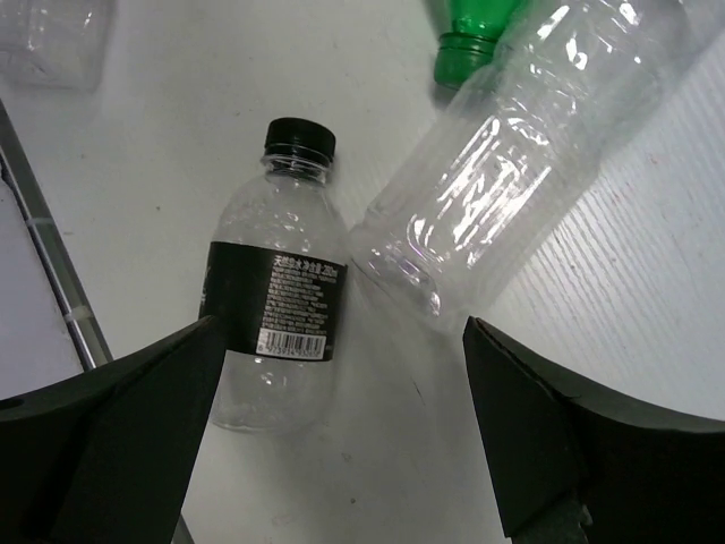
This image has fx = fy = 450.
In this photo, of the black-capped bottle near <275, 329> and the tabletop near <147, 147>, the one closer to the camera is the black-capped bottle.
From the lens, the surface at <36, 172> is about 27 cm away.
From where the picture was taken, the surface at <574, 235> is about 20 cm away.
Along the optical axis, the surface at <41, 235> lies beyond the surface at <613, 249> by 7 cm.
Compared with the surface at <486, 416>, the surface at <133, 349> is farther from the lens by 13 cm.
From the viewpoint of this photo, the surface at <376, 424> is 22 cm away.
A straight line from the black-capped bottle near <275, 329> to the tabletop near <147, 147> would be 15 cm long.
